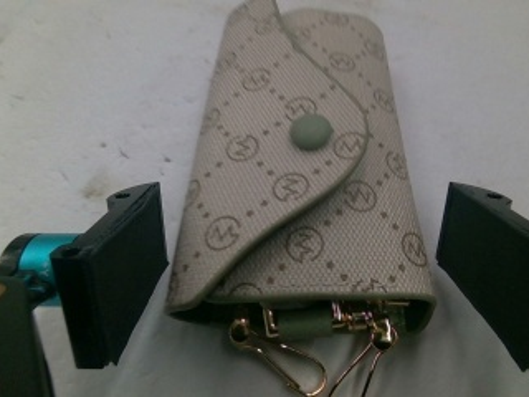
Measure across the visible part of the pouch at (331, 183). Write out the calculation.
True size: about 5.8 cm
Edge pixels: (195, 160), (412, 197)
Size in the image = sqrt((412 - 195)^2 + (197 - 160)^2) = 220 px
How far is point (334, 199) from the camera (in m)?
0.087
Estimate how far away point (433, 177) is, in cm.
12.1
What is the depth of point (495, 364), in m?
0.093
